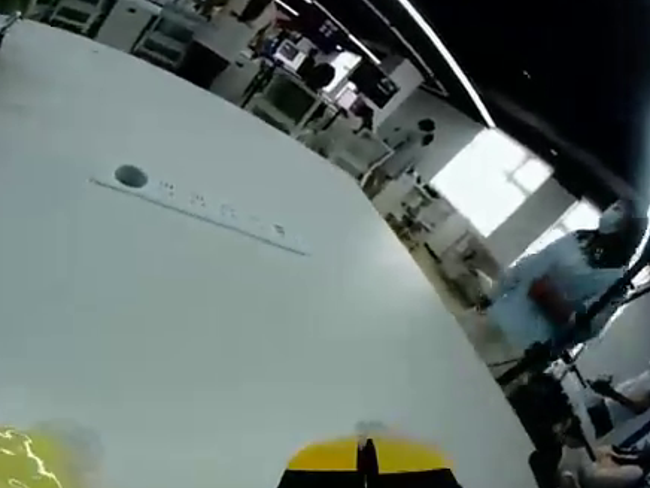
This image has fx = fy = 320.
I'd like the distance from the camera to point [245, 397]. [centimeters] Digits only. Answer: 20
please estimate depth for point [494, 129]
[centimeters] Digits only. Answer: 493
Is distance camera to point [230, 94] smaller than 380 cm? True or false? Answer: True
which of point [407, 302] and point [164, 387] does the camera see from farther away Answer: point [407, 302]
